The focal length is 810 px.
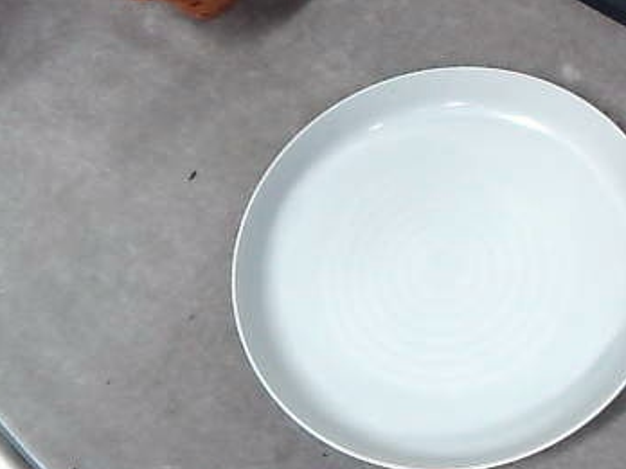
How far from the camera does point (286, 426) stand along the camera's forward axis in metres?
0.35

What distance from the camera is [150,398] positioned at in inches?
14.84

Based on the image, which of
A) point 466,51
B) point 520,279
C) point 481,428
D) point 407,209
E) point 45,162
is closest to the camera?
point 481,428

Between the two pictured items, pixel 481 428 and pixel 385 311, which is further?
pixel 385 311

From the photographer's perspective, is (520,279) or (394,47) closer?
(520,279)

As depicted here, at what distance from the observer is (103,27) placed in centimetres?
48.1

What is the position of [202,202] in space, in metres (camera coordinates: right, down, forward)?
(-0.056, -0.016, 0.414)

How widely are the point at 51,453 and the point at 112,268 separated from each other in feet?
0.31

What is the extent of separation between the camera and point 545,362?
1.082ft

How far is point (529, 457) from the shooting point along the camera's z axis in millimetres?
319

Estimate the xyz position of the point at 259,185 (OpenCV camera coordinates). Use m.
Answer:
(-0.025, -0.023, 0.384)

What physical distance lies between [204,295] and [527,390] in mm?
159

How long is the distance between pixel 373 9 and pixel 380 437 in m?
0.23

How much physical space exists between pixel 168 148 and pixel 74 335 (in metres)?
0.11

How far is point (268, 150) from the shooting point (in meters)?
0.41

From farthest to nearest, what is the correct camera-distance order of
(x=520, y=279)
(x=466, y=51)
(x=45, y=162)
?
(x=45, y=162), (x=466, y=51), (x=520, y=279)

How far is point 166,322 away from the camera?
391 mm

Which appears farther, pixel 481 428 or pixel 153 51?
pixel 153 51

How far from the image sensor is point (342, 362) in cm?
35.3

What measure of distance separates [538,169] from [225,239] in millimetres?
151

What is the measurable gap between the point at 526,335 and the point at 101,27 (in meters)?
0.30

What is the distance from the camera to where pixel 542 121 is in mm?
370

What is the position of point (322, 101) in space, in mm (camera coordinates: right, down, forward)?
(5, -67, 418)
